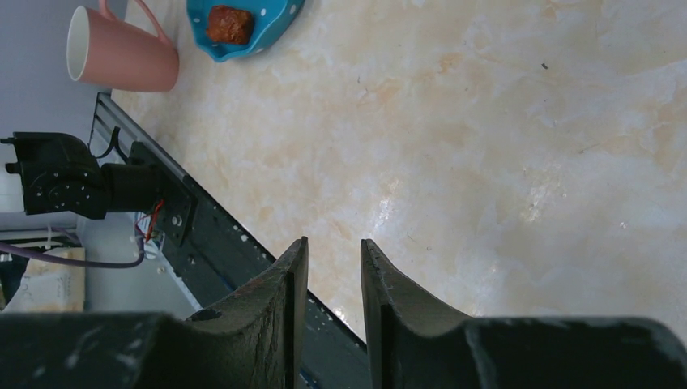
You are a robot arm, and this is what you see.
**If I slice the image with a vertical cut through the gripper, which piece, right or left, would not contain the pink mug?**
right

**After turning this image 90 degrees to the right, is the pink mug in the bottom or top half?**
top

